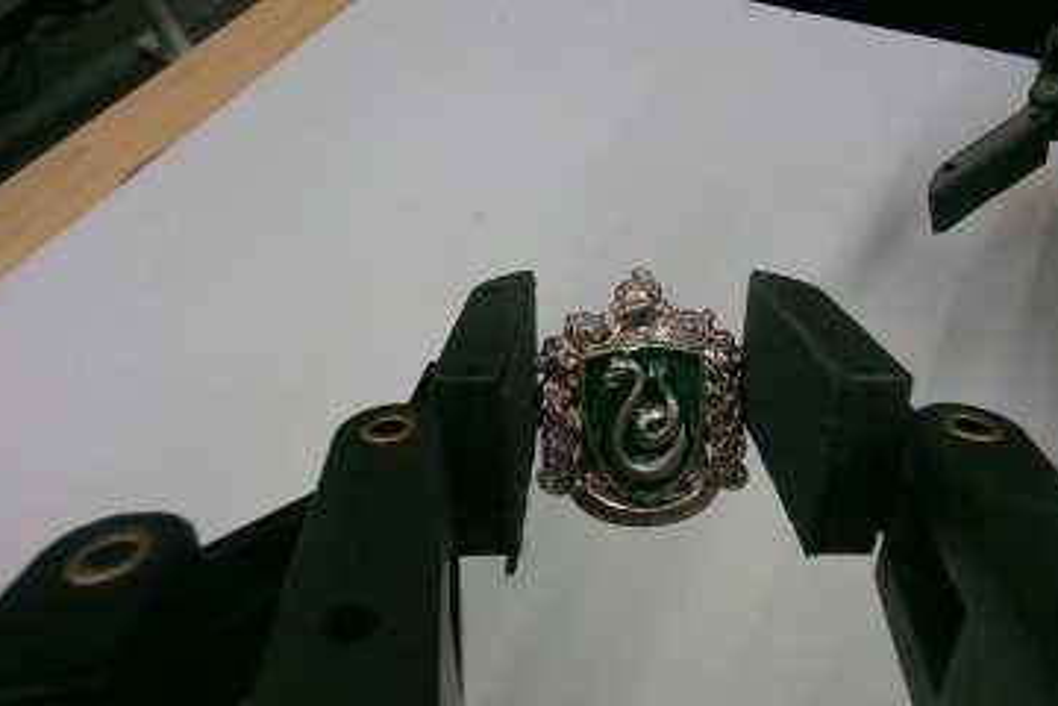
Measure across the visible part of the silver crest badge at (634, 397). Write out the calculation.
Actual span: about 2.8 cm
Edge pixels: (542, 397), (736, 397)
Span in the image = 736 - 542 = 194 px
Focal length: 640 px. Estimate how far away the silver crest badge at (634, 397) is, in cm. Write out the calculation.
Depth = focal length * actual span / span in the image = 640 * 2.8 / 194 = 9.2 cm
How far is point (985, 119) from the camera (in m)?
0.301
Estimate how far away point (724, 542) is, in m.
0.209
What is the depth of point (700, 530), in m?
0.211
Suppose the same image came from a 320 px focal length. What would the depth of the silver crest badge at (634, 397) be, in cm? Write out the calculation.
Depth = focal length * actual span / span in the image = 320 * 2.8 / 194 = 4.6 cm
